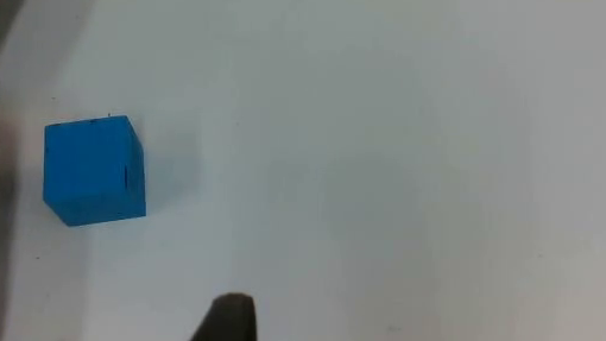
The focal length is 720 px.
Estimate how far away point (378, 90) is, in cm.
50.6
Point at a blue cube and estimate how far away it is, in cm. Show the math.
Pixel: (94, 184)
Edges: (86, 120), (98, 222)
Apparent span = sqrt((98 - 86)^2 + (222 - 120)^2) = 103 px
Physical span ≈ 6.7 cm
Depth = focal length * physical span / apparent span = 720 * 6.7 / 103 = 46.8 cm
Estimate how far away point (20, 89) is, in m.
0.52
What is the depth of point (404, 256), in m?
0.45
